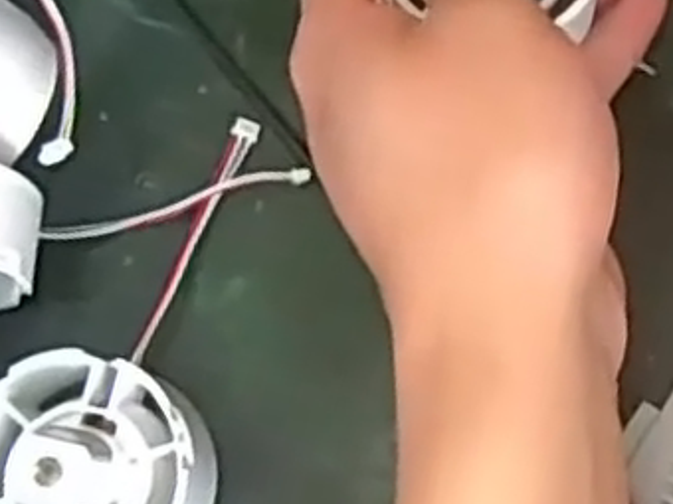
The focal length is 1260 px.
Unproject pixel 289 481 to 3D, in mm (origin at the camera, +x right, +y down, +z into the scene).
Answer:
(-11, 55, 301)

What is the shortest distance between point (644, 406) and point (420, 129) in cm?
9.9

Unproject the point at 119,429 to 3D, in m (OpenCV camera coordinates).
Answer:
(-0.048, 0.040, 0.288)

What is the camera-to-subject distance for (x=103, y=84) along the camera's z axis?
1.107 feet

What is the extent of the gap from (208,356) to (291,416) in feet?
0.083

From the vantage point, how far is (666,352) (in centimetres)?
29.3

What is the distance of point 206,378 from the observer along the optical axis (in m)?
0.310

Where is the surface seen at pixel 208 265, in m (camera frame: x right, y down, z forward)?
(-0.031, 0.003, 0.318)

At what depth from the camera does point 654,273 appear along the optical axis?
298 millimetres

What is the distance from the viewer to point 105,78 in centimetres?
33.7

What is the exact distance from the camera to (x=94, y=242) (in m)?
0.320

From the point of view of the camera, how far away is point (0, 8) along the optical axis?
0.314 metres

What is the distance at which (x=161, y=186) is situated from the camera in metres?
0.323

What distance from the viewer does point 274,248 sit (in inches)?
12.61

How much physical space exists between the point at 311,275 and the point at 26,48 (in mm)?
88

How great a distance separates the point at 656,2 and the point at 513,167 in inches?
4.32
